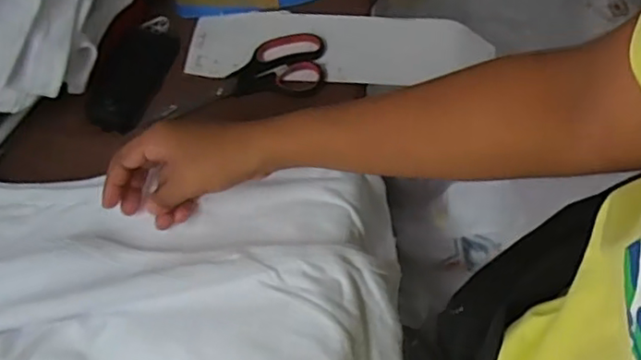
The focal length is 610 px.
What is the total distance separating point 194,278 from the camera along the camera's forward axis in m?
0.461

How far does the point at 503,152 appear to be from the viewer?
0.383 meters

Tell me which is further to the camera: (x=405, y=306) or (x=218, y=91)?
(x=405, y=306)

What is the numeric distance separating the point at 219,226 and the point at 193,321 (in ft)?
0.266

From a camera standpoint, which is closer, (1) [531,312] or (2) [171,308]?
(1) [531,312]

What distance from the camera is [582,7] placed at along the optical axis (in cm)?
159.8

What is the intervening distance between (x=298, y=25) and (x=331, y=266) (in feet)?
0.884

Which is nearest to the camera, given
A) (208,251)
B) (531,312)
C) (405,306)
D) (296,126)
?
(531,312)

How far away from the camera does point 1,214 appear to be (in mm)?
514

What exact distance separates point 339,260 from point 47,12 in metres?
0.306

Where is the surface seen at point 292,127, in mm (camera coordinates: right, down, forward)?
(-19, -36, 418)

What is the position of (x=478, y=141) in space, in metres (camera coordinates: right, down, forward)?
(0.101, -0.024, 0.385)

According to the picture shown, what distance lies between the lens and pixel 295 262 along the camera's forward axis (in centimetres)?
47.3

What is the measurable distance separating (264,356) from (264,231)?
101 millimetres

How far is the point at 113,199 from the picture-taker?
466mm

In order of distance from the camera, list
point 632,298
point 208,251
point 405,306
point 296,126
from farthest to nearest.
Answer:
point 405,306, point 208,251, point 296,126, point 632,298

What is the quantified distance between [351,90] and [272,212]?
5.99 inches

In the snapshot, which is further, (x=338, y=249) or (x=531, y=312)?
(x=338, y=249)

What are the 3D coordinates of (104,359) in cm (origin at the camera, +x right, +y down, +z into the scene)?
(-16.0, 13.3, 45.0)

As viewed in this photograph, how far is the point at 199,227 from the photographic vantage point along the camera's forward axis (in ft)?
1.636

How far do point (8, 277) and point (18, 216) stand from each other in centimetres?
8.2

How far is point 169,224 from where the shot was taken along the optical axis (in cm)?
48.9

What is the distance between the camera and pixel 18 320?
44.1 centimetres
